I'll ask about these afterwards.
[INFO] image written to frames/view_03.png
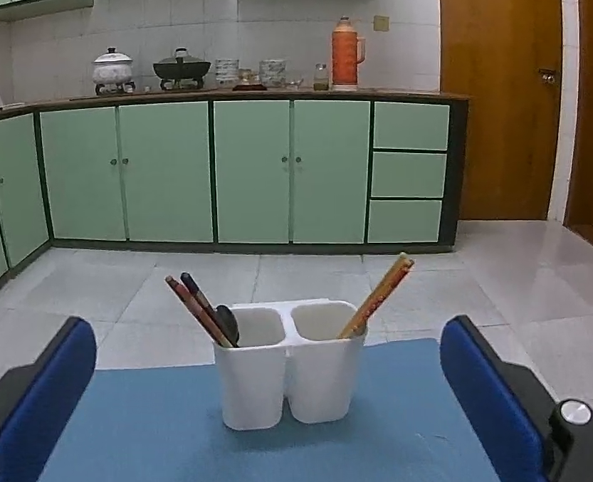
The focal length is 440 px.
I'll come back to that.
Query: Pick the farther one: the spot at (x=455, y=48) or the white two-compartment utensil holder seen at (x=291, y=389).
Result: spot at (x=455, y=48)
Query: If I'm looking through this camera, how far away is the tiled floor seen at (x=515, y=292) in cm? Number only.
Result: 172
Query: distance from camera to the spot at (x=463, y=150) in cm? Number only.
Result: 193
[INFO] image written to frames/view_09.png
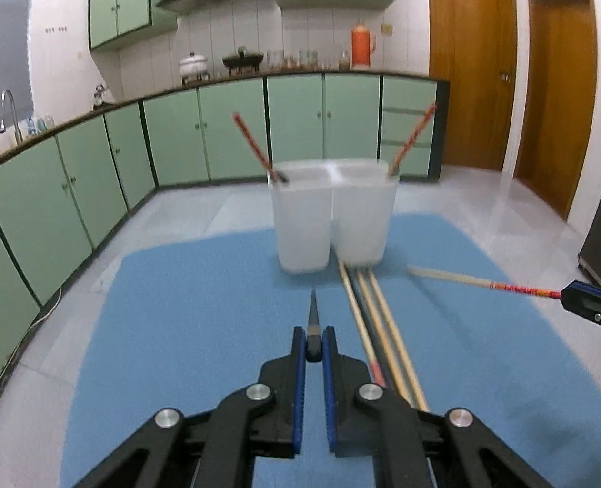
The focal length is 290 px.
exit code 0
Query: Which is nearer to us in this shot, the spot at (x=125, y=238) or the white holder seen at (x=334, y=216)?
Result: white holder seen at (x=334, y=216)
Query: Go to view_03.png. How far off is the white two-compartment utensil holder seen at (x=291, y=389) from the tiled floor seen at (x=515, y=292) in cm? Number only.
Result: 161
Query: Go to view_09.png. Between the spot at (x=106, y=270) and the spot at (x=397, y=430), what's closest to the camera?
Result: spot at (x=397, y=430)
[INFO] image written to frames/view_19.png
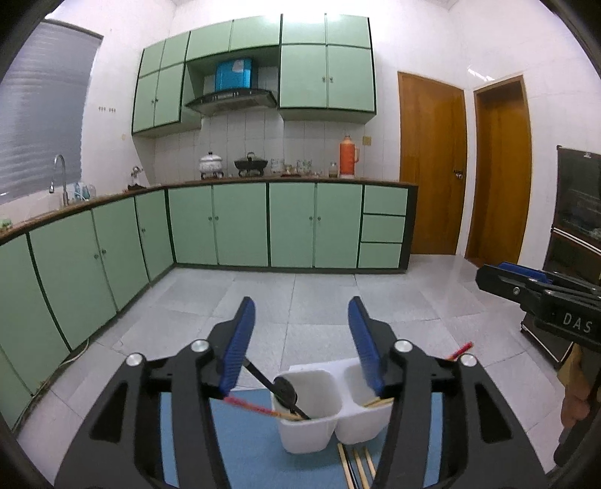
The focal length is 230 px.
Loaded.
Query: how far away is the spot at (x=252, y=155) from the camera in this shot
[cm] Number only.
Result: 183
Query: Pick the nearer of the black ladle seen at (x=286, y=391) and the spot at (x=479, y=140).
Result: black ladle seen at (x=286, y=391)
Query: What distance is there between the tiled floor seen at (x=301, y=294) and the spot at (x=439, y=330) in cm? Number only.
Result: 96
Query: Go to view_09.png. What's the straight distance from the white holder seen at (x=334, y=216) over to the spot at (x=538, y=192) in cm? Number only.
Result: 258
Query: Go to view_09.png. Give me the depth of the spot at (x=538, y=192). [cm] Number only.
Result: 189
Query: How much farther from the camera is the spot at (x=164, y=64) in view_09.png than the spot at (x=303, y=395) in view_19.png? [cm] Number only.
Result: 178
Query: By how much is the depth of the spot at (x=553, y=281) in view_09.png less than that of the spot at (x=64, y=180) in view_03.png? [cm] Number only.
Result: 99
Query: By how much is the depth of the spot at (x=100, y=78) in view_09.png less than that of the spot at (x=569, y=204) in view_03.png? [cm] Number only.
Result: 78
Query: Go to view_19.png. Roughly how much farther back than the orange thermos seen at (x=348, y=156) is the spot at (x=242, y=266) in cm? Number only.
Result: 26
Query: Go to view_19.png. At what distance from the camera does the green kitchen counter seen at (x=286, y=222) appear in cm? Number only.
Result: 178
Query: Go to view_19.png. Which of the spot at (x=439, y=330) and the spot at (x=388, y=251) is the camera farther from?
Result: spot at (x=388, y=251)
